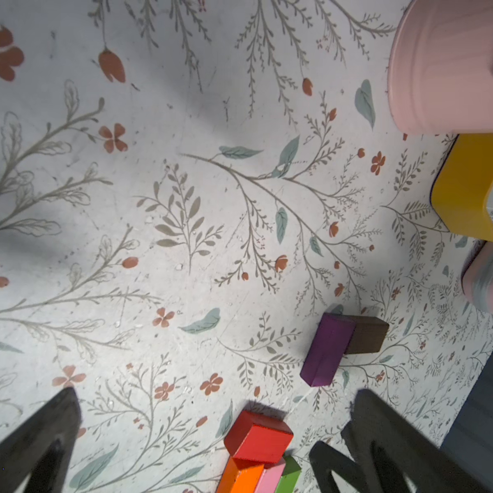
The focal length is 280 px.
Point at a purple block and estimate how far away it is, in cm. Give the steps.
Location: (335, 329)
Endpoints: (312, 386), (341, 316)
Size in pixels = sqrt((341 - 312)**2 + (386 - 316)**2) = 76 px
Physical size ~ 6.1 cm
Distance from the camera = focal length * physical size / size in pixels = 280 * 6.1 / 76 = 22.5 cm
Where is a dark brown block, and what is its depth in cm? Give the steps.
Location: (370, 331)
Endpoints: (366, 316), (366, 353)
Size in pixels = 353 - 316 = 37 px
Physical size ~ 3.5 cm
Distance from the camera = focal length * physical size / size in pixels = 280 * 3.5 / 37 = 26.5 cm
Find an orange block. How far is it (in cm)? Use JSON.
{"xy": [241, 475], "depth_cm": 22.0}
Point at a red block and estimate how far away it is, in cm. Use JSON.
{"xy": [258, 438], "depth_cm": 21.6}
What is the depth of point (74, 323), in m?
0.136
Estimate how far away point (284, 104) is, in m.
0.159
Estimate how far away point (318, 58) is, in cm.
16.2
